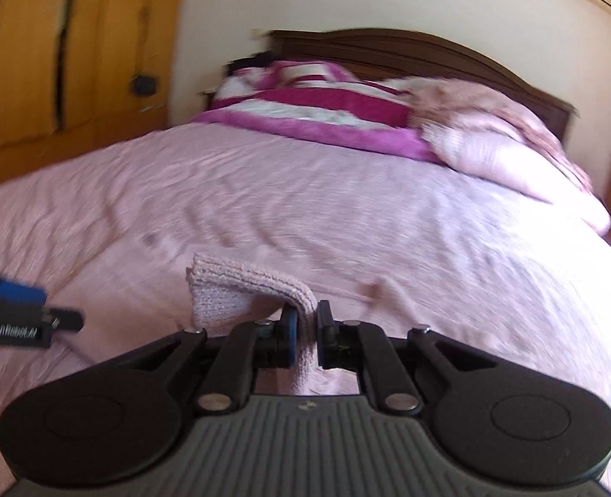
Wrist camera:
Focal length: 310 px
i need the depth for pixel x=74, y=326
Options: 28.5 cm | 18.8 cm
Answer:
18.8 cm
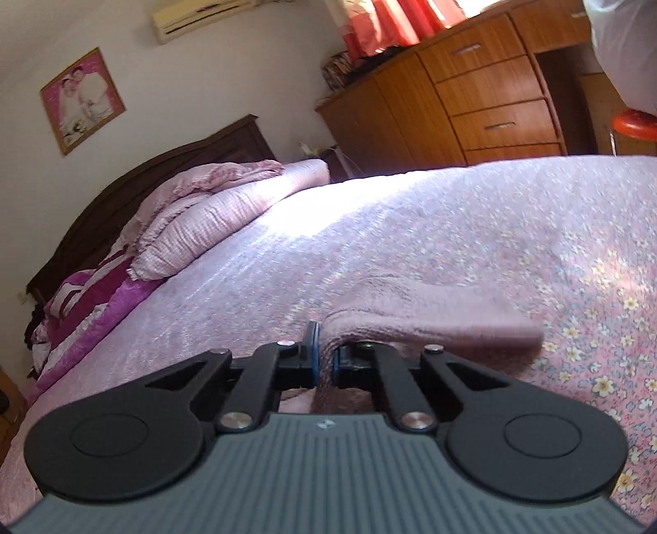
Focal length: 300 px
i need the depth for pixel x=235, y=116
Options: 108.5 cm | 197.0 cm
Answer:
197.0 cm
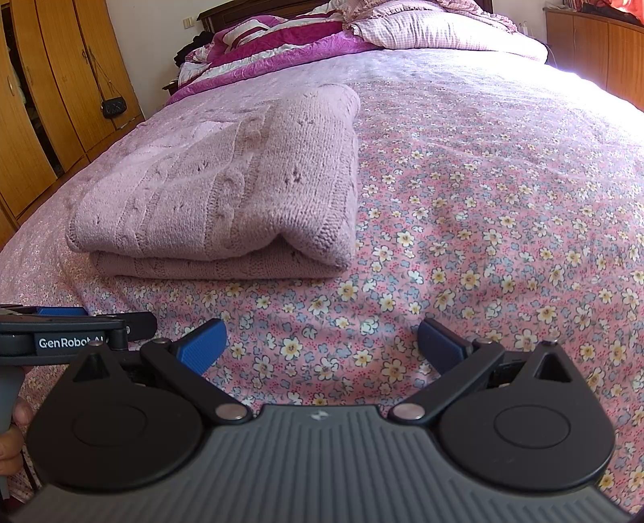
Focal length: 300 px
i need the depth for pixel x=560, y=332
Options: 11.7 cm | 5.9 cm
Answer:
11.7 cm
